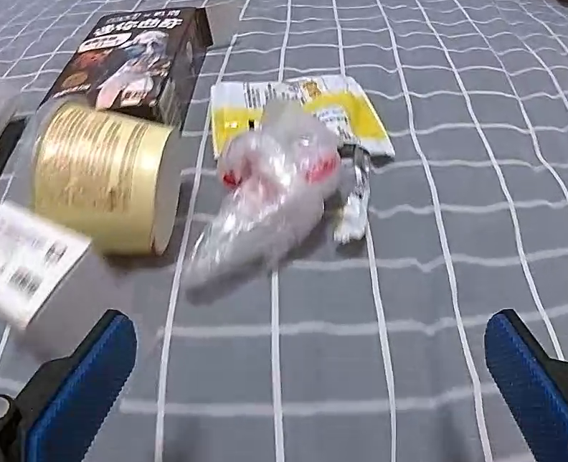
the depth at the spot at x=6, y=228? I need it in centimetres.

15.8 cm

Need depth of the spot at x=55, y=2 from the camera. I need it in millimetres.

516 mm

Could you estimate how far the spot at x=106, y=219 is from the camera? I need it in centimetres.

19.3 cm

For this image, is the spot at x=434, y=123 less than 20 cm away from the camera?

nope

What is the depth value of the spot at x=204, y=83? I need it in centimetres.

33.6 cm

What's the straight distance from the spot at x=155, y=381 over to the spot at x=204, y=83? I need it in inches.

9.4 in

